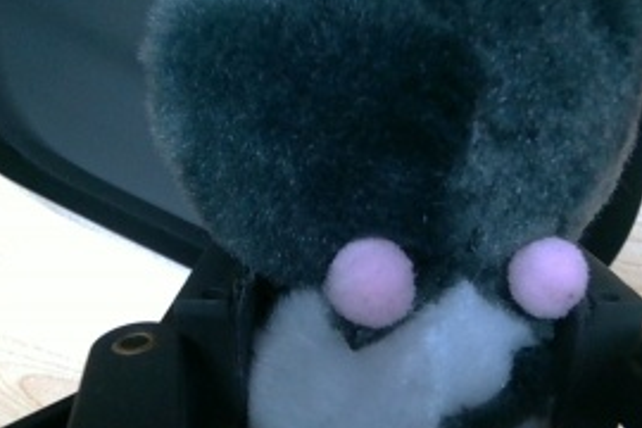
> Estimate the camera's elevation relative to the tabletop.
approximately 21.8 cm
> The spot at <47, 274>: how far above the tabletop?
approximately 0.0 cm
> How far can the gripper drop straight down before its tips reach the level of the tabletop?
approximately 10.6 cm
